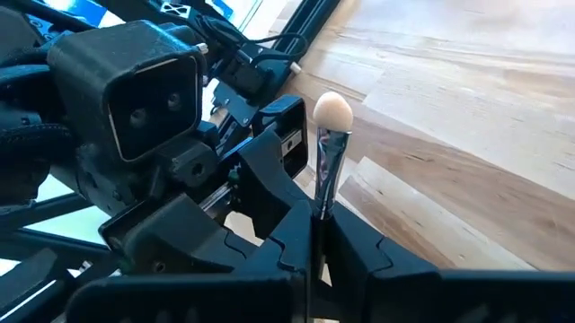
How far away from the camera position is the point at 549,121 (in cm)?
18.7

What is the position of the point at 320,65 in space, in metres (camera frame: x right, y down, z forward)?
(0.038, -0.132, 0.401)

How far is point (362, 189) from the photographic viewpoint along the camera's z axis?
26.7 cm

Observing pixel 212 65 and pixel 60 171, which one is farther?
pixel 212 65

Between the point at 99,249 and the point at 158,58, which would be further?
the point at 99,249

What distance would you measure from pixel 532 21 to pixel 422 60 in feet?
0.27

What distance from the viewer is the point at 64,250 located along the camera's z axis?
1.320 ft

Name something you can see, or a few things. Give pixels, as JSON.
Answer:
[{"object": "brush", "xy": [325, 166]}]

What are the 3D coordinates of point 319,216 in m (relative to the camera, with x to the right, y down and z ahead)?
(0.008, 0.017, 0.091)

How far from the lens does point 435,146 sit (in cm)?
23.5

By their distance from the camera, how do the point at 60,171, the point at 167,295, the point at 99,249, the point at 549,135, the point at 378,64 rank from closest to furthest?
1. the point at 167,295
2. the point at 60,171
3. the point at 549,135
4. the point at 378,64
5. the point at 99,249

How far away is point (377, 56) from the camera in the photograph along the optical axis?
1.068ft

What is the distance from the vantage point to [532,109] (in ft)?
0.64

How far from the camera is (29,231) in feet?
1.23

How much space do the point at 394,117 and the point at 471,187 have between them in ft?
0.32

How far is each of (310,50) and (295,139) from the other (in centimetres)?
28.7

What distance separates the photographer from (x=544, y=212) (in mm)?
170

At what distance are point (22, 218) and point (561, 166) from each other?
53.6 centimetres
